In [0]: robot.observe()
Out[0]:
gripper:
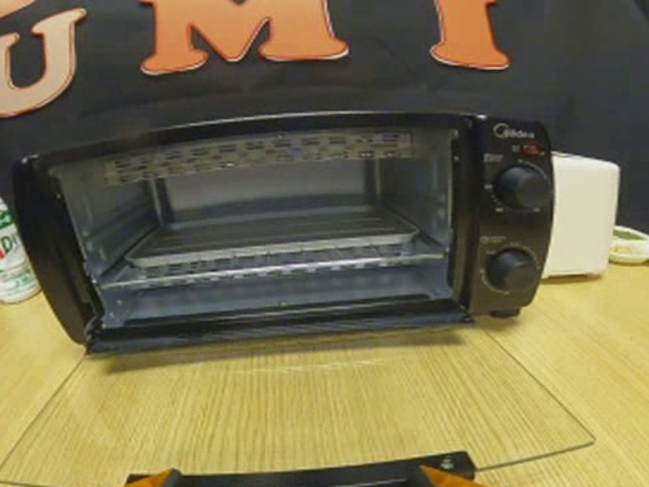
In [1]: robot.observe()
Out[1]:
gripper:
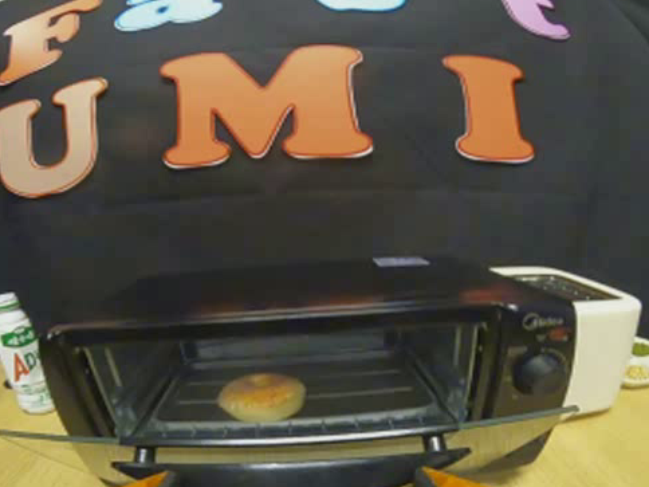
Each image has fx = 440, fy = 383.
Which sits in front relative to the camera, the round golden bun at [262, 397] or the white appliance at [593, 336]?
the round golden bun
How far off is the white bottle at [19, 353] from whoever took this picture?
~17.2 inches
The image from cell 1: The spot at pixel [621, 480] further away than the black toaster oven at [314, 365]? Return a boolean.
false
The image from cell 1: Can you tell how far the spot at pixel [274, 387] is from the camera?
~13.5 inches
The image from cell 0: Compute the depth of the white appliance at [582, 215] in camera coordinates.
~16.3 inches
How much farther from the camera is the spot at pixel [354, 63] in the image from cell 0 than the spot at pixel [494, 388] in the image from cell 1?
17.6 inches
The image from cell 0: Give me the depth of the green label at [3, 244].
~17.6 inches
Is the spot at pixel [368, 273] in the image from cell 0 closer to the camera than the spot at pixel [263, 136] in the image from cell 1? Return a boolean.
true
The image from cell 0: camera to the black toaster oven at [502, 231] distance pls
~11.5 inches
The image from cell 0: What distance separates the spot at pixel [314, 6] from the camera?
~26.4 inches
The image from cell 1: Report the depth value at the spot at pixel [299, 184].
~30.1 inches
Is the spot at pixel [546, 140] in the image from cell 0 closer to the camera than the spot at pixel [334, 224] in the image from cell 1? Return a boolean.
true
